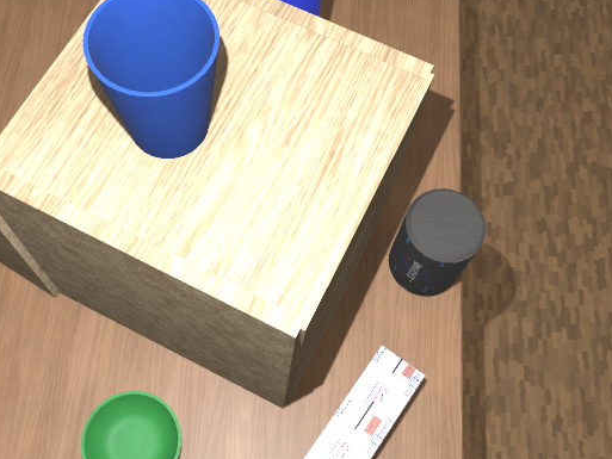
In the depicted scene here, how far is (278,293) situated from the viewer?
0.508 metres

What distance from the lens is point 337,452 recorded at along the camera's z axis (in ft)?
2.294

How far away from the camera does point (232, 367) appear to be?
691 millimetres

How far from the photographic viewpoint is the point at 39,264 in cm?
69.4

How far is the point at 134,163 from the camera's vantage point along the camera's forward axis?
1.764 ft

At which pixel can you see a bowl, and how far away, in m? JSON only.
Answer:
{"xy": [130, 442], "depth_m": 0.727}

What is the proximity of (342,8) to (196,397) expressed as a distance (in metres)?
0.493

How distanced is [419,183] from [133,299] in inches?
14.21

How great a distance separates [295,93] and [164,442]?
1.194 feet

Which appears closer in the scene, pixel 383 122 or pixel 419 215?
pixel 383 122

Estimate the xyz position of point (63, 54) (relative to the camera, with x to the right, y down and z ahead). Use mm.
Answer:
(-181, -131, 569)

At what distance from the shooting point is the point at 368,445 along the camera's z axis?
70.3cm

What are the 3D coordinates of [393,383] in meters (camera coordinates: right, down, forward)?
(0.081, 0.143, 0.726)

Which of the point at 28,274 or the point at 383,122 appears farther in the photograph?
the point at 28,274

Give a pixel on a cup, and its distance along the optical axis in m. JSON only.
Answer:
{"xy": [156, 57], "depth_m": 0.526}

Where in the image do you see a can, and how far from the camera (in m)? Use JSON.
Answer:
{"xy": [436, 241], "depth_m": 0.708}

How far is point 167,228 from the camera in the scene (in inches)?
20.50

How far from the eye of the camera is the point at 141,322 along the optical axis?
2.323 feet

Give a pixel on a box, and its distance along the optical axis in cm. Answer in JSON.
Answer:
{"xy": [342, 450], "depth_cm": 70.0}

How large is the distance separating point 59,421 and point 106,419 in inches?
1.93
